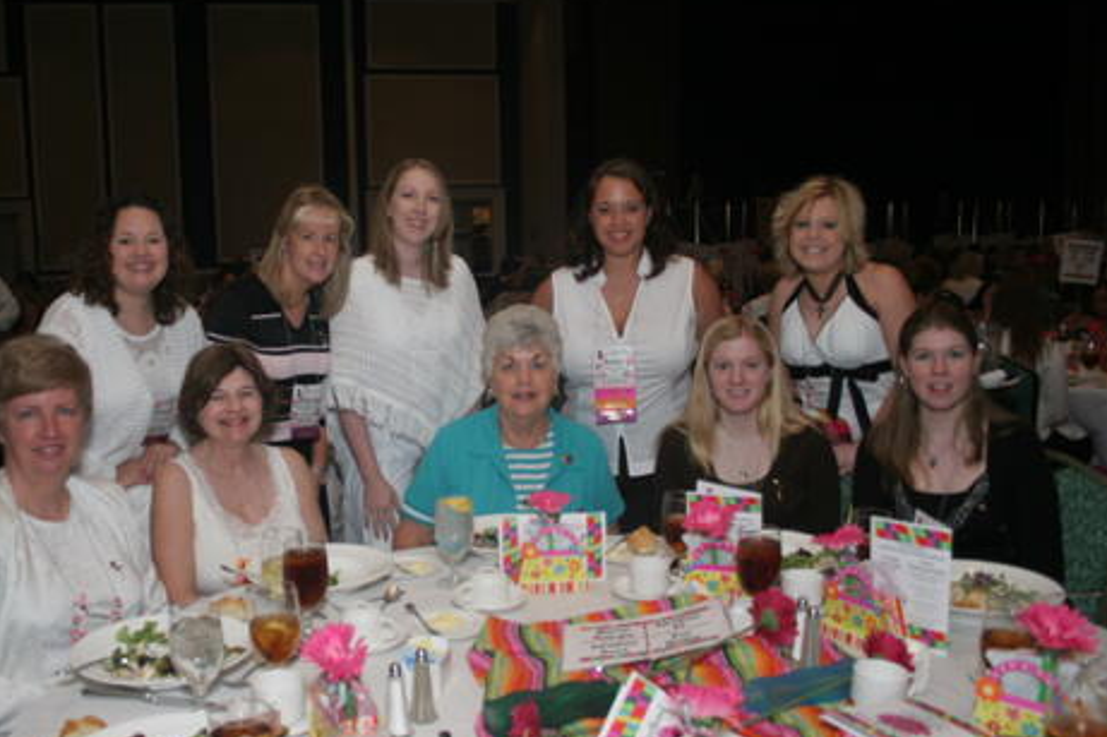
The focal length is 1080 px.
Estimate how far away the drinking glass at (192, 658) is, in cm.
165.3
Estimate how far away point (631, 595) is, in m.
2.201
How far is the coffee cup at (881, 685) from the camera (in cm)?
156.0
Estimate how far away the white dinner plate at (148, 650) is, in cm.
189.0
